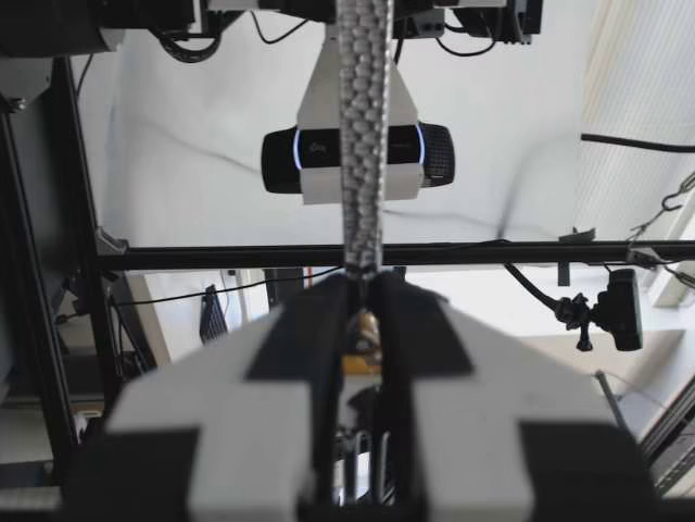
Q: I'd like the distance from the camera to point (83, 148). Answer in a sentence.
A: As far as I can tell, point (83, 148) is 703 mm from the camera.
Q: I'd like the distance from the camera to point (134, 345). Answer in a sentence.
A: As far as I can tell, point (134, 345) is 861 mm from the camera.
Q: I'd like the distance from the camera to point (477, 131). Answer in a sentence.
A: As far as I can tell, point (477, 131) is 846 mm from the camera.
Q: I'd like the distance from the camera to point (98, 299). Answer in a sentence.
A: As far as I can tell, point (98, 299) is 770 mm from the camera.
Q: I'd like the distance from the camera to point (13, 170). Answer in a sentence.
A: As far as I can tell, point (13, 170) is 527 mm from the camera.
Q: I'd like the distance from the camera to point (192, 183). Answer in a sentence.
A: As far as I can tell, point (192, 183) is 815 mm from the camera.
